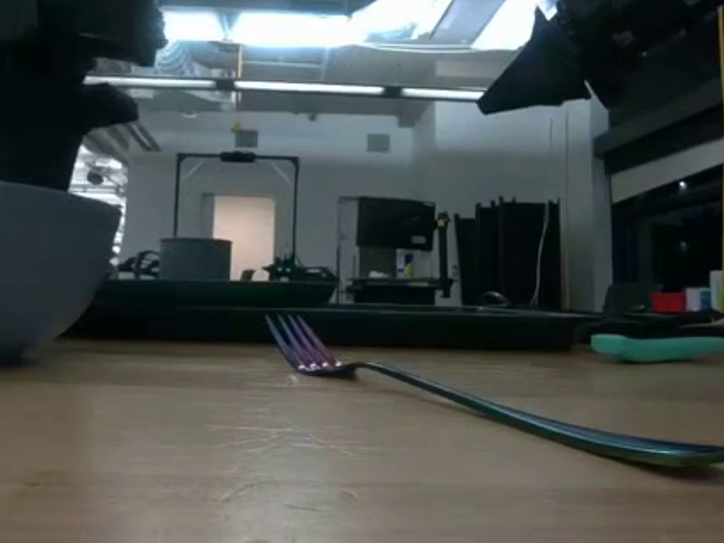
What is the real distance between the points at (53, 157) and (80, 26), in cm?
8.5
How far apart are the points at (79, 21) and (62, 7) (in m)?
0.013
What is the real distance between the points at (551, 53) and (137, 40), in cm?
28.7
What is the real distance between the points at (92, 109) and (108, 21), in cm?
6.8
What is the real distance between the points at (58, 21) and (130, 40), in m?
0.040
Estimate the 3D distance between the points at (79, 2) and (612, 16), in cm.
29.6
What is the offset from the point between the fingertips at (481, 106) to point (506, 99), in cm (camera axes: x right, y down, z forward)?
1.2, 0.0, -2.1
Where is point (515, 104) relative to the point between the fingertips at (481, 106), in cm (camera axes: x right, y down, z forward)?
2.2, 0.1, -1.2
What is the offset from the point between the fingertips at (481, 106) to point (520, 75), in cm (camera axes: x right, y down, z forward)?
1.8, -1.6, -2.9
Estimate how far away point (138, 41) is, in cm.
31.4
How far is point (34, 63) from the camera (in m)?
0.316
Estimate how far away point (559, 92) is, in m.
0.413
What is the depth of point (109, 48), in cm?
32.8
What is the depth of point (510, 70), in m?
0.414
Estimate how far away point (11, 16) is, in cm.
30.9
